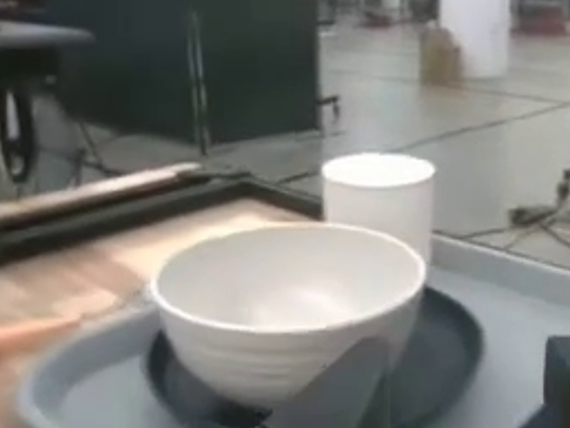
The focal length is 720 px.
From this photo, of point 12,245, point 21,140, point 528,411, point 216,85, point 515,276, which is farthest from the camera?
point 216,85

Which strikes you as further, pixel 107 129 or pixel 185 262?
pixel 107 129

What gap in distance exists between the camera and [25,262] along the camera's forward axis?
658 millimetres

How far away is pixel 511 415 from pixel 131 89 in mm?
4231

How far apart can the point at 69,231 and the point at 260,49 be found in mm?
3770

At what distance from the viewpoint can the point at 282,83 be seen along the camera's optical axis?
4.455m

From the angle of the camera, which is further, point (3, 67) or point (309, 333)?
point (3, 67)

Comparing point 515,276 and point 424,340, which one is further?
point 515,276

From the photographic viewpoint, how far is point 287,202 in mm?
769

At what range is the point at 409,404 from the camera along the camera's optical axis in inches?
15.23

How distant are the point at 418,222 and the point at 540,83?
4001 millimetres

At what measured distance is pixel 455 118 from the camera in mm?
4569

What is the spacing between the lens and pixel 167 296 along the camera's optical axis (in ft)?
1.323

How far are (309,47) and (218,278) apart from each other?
13.656 ft

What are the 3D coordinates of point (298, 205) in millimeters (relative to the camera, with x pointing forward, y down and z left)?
(755, -9, -16)

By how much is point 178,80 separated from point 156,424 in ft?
12.987

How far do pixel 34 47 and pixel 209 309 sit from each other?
88.4 centimetres

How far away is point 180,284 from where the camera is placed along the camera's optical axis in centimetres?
42.4

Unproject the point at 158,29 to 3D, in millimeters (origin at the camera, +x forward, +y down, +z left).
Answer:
(4202, -1016, 678)

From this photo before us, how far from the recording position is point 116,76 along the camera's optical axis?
4.450 meters

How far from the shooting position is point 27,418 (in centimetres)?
39.5

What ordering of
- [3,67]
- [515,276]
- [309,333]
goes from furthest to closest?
[3,67] > [515,276] > [309,333]

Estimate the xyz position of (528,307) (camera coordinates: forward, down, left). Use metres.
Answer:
(0.516, 0.069, -0.181)
